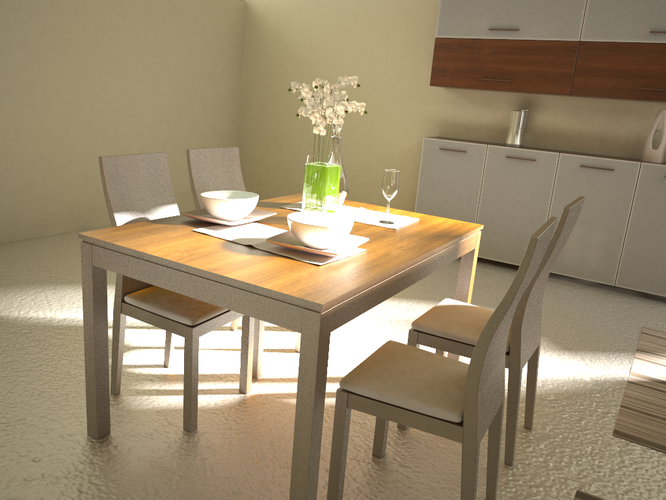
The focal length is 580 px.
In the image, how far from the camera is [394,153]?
5653mm

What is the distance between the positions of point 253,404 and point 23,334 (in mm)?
1360

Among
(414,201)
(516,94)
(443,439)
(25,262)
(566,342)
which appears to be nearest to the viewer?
(443,439)

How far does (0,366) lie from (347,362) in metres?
1.63

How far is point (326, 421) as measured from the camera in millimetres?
2415

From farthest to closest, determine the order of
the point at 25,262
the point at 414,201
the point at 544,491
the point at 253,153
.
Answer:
the point at 253,153
the point at 414,201
the point at 25,262
the point at 544,491

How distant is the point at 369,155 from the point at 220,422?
3.92 metres

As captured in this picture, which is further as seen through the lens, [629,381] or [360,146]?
[360,146]

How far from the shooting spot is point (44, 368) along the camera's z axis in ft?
8.73

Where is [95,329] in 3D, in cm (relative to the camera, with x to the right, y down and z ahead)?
(-85, 28, 206)

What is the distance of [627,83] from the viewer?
4.22m

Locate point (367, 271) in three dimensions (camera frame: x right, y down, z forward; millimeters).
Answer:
(108, 67, 1827)

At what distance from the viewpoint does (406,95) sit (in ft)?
18.0

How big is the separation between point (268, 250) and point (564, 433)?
60.3 inches

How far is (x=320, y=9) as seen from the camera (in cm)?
578

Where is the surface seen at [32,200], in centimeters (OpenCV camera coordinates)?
(-239, -40, 459)

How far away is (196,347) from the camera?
2.19 metres

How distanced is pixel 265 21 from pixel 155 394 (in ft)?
15.6

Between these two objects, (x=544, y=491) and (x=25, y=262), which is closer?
(x=544, y=491)

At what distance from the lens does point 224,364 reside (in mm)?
2839

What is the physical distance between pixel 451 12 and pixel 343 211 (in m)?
2.89

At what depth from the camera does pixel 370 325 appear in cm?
347

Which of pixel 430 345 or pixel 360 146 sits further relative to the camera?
pixel 360 146
